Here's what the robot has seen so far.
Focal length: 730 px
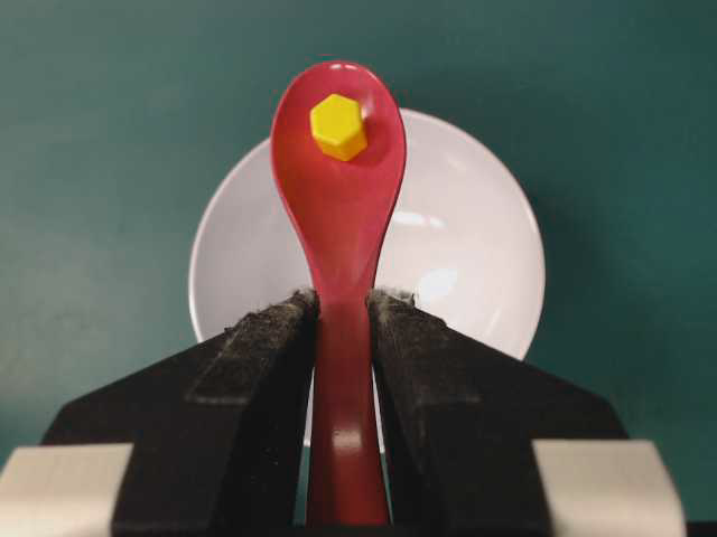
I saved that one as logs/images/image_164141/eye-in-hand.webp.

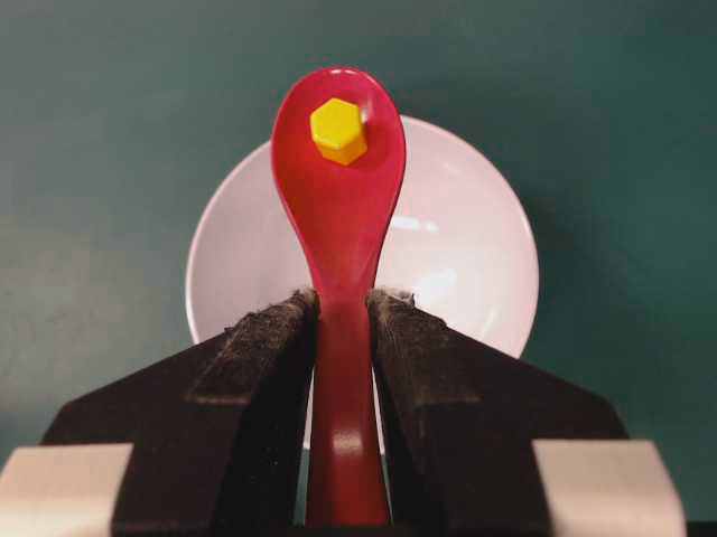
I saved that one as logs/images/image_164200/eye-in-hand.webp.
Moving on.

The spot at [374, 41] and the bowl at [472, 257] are 0.15 m apart.
